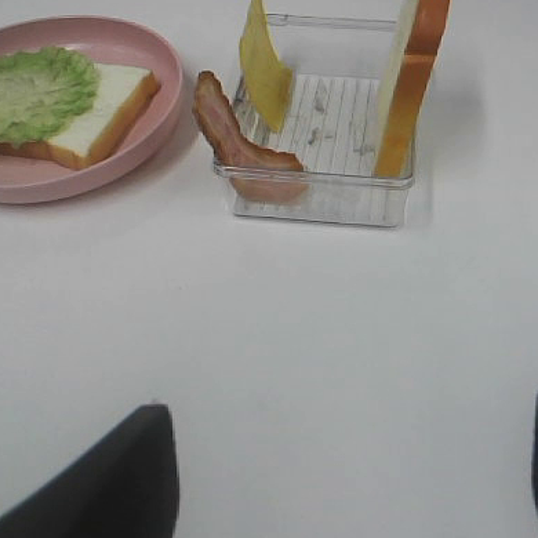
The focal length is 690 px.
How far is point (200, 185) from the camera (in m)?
0.498
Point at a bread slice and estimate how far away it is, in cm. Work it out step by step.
Pixel: (91, 137)
Opposite edges: (39, 157), (151, 73)
Size in pixels = √((151 − 39)² + (157 − 73)²) = 140 px
Actual size ≈ 11.0 cm
Depth = focal length × actual size ÷ size in pixels = 690 × 11.0 ÷ 140 = 54.2 cm
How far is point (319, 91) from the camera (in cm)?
56.9
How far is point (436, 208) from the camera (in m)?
0.483
